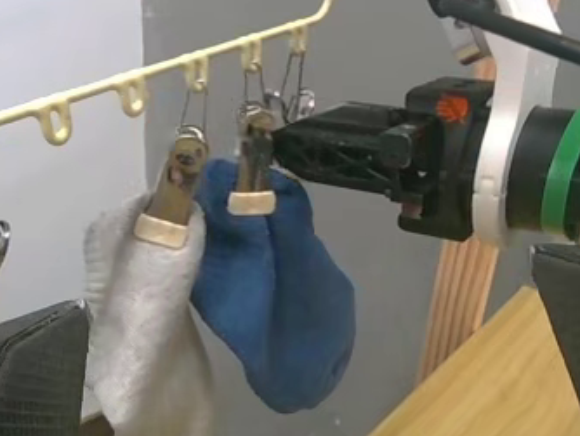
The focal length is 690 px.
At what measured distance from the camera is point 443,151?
251 millimetres

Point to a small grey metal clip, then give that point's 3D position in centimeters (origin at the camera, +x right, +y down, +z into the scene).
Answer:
(256, 165), at (-1.3, -2.0, 26.8)

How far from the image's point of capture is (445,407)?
1.487ft

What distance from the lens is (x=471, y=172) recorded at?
245 millimetres

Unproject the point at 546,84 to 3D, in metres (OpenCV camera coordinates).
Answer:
(0.087, -0.045, 0.243)

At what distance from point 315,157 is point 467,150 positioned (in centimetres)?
5.6

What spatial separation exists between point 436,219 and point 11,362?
0.658 ft

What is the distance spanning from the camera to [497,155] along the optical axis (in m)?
0.237

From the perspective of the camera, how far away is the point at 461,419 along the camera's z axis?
1.455 feet

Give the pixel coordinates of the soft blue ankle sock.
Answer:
(285, 289)

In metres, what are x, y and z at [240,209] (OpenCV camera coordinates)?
(-0.019, -0.003, 0.268)

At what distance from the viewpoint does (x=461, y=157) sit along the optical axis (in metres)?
0.248

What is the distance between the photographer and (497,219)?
0.239 meters

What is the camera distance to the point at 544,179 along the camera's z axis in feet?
0.759
